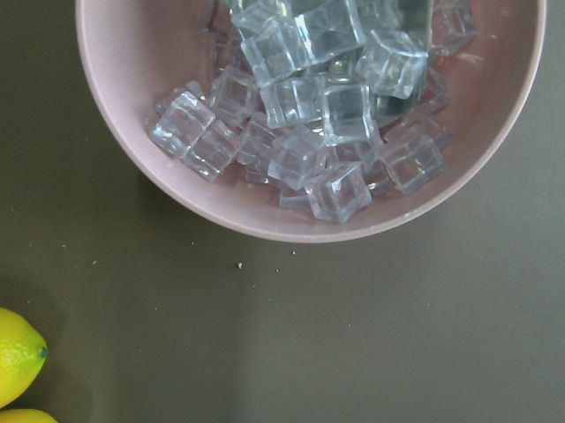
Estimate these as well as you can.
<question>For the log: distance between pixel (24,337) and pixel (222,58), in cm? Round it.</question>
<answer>approx 21 cm</answer>
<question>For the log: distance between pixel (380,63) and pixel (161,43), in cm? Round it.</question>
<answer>approx 13 cm</answer>
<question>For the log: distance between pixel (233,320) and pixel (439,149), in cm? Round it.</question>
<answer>approx 17 cm</answer>
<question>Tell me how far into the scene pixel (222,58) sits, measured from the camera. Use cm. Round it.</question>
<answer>About 24 cm.</answer>
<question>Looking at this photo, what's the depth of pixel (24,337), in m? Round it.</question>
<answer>It's roughly 0.25 m from the lens.</answer>
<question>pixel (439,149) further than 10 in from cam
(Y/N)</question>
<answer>N.</answer>
